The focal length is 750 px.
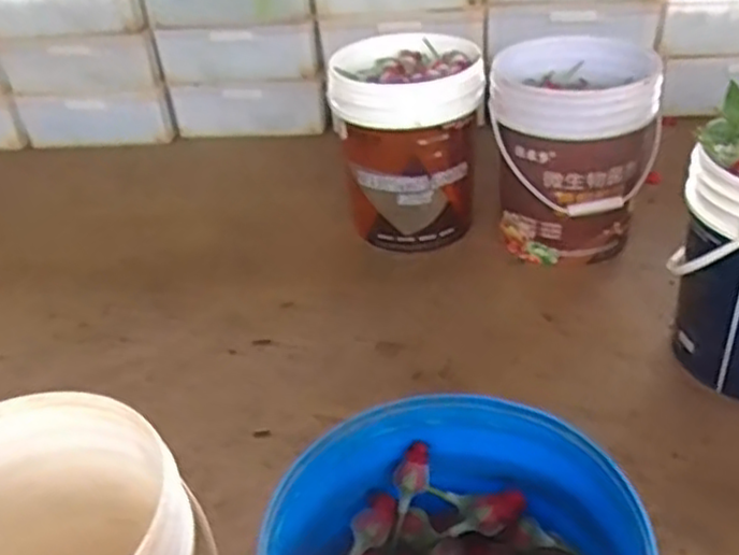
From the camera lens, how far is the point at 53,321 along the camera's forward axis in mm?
1393

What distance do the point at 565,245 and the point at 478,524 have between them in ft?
2.828

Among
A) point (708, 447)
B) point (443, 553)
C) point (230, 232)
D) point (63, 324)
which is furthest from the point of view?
point (230, 232)

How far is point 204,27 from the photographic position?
1.894 metres

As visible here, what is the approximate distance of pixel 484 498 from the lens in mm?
710

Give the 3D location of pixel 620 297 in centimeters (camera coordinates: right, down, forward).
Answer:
(45.7, 3.6, 137.4)

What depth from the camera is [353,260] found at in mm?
1535

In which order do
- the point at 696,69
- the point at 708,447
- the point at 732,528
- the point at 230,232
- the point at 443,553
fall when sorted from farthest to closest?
the point at 696,69
the point at 230,232
the point at 708,447
the point at 732,528
the point at 443,553

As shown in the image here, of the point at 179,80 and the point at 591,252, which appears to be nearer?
the point at 591,252

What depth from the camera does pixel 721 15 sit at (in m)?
1.833

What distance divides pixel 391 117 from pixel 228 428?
2.115 ft

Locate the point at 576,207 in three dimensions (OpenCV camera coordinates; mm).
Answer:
(382, -130, 1393)

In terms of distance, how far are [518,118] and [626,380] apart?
511 millimetres

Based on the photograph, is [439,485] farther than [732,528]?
No

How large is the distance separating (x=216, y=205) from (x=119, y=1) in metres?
0.610

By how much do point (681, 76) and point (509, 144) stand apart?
2.457 feet

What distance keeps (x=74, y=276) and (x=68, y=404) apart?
0.838m

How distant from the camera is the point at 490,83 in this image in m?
1.415

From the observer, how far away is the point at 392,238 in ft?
5.078

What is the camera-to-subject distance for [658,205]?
5.300 feet

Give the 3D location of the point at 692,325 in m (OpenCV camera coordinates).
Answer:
(0.505, 0.075, 1.178)

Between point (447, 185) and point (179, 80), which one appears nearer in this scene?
point (447, 185)

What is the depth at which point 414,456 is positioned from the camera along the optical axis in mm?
728
